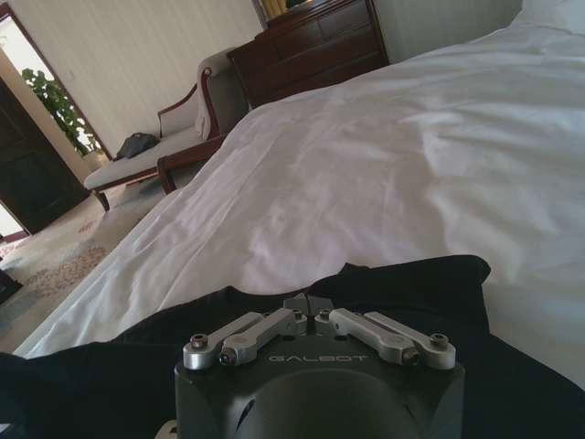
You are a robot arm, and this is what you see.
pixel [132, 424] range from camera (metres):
0.313
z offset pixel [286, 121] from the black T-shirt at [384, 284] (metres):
0.782
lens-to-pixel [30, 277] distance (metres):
2.937
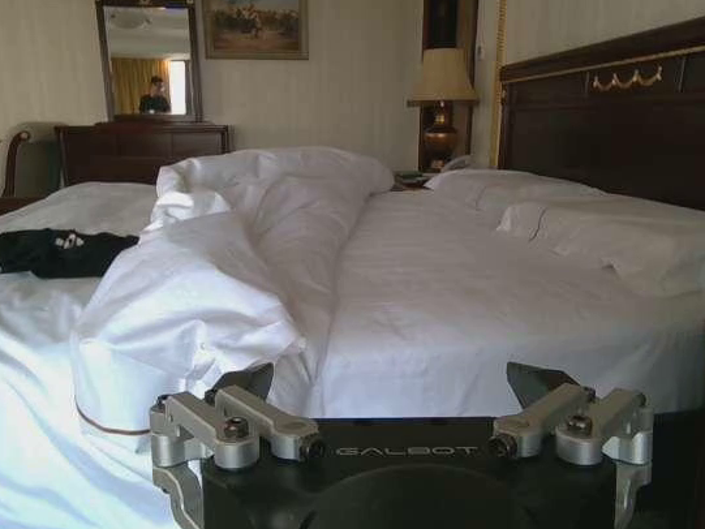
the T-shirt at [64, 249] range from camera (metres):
1.082
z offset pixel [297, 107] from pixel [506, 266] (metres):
2.967
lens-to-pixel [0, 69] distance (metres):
3.794
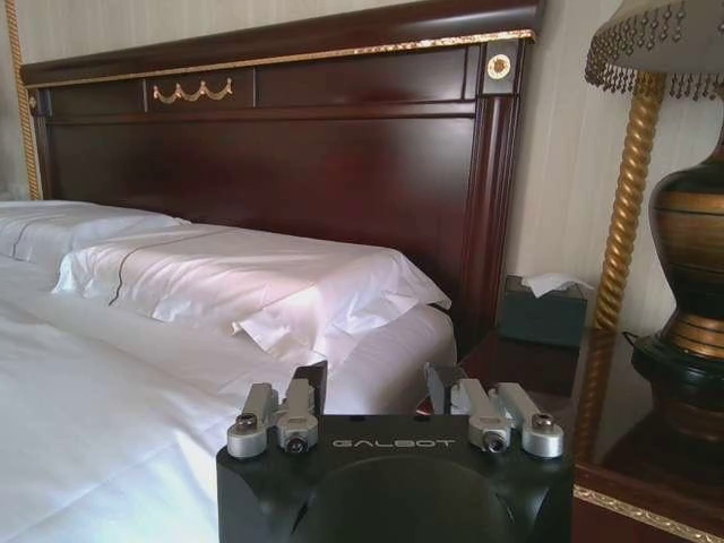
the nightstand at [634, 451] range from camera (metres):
0.455
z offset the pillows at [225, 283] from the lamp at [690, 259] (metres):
0.188
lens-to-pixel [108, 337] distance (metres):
0.711
